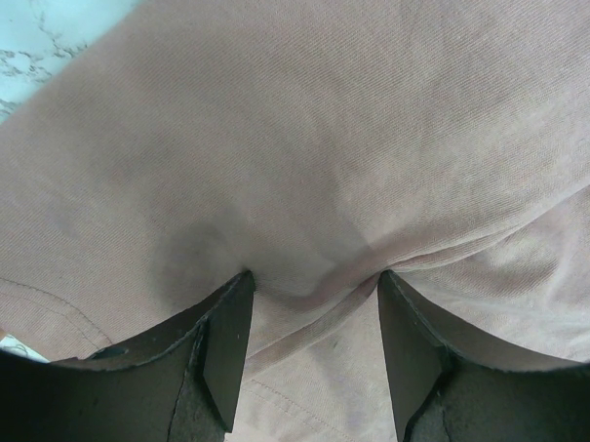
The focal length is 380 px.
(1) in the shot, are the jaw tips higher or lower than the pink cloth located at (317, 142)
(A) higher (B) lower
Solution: (B) lower
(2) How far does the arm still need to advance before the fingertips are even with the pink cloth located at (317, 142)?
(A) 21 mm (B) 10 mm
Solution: (A) 21 mm
